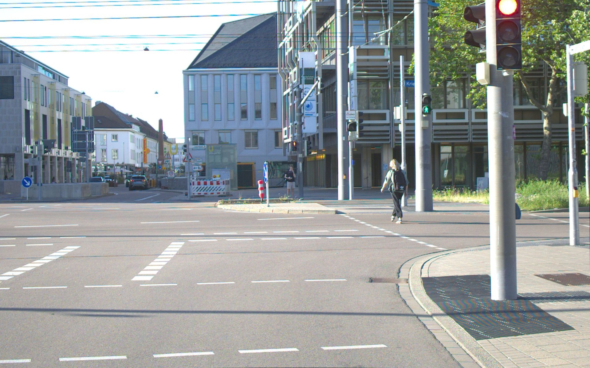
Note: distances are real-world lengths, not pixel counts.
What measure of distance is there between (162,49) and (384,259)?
2206 cm

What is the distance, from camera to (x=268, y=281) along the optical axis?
13567mm

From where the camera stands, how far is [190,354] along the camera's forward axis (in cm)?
852

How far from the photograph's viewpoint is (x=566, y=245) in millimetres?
18877

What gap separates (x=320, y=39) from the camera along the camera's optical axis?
6943cm

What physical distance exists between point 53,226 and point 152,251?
758 cm

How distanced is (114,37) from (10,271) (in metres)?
19.8

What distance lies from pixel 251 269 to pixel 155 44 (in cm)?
2311

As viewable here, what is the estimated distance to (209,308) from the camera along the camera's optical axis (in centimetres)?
1113

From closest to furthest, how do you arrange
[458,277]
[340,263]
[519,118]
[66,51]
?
[458,277] → [340,263] → [66,51] → [519,118]

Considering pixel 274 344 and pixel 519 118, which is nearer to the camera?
pixel 274 344

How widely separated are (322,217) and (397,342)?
18.3 meters

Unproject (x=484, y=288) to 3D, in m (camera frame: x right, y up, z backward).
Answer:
(2.31, -1.31, -12.74)

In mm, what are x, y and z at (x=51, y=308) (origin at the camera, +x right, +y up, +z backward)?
(-2539, -1346, -11075)

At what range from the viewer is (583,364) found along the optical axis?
7.80 meters

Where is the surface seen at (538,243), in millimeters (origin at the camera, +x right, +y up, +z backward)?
(4670, -1188, -20061)

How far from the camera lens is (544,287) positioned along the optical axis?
12.8m

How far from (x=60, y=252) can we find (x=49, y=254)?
292 mm

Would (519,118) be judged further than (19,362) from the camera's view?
Yes

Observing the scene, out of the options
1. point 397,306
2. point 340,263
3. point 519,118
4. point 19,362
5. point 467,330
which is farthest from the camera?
point 519,118

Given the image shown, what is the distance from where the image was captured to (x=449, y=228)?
77.6 ft

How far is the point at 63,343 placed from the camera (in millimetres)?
8977

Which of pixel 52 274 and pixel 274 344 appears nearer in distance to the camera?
pixel 274 344
